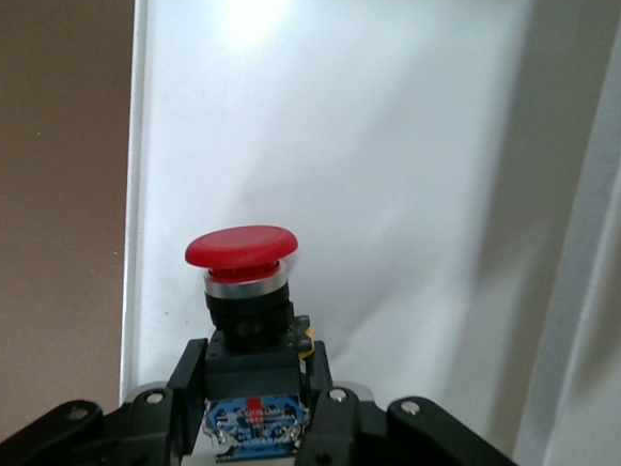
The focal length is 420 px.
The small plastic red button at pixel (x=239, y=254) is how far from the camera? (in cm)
about 13.7 centimeters
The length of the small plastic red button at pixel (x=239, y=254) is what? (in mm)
about 38 millimeters
